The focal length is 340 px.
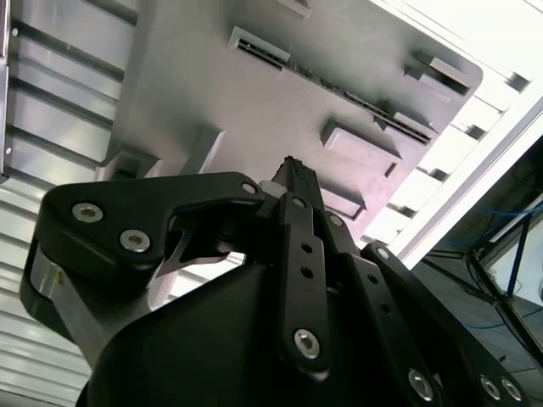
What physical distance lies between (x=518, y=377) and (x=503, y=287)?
100.1cm

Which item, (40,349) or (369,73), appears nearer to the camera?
(369,73)

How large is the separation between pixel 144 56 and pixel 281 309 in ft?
0.688

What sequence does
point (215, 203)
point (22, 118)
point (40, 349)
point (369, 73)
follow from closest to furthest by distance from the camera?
point (215, 203), point (369, 73), point (22, 118), point (40, 349)

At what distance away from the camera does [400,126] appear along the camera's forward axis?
0.211 meters

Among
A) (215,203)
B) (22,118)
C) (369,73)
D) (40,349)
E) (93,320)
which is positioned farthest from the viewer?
(40,349)

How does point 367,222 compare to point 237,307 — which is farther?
point 367,222

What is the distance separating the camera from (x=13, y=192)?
0.289 metres

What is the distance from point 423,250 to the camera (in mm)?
304

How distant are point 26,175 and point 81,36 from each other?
132 millimetres

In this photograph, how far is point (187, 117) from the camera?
0.241 meters

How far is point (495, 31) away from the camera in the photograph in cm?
20.9

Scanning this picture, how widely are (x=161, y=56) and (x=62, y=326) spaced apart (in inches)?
7.38

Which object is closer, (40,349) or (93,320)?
(93,320)

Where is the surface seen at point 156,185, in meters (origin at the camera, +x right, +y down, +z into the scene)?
(-0.033, -0.004, 0.096)

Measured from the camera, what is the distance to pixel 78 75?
0.235 metres

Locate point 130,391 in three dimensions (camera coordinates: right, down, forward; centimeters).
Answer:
(-2.1, 2.9, 5.1)

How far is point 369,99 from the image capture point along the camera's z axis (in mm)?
229

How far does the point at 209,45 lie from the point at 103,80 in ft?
0.271

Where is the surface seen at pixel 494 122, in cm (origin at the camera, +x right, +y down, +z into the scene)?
(16.1, -5.6, 24.0)

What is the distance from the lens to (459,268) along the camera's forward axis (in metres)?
1.322

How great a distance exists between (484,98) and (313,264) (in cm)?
21.5

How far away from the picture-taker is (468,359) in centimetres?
8.4
